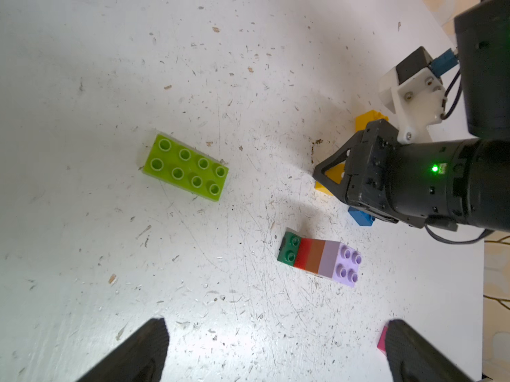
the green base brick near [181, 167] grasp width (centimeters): 3.2
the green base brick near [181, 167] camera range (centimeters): 18.9
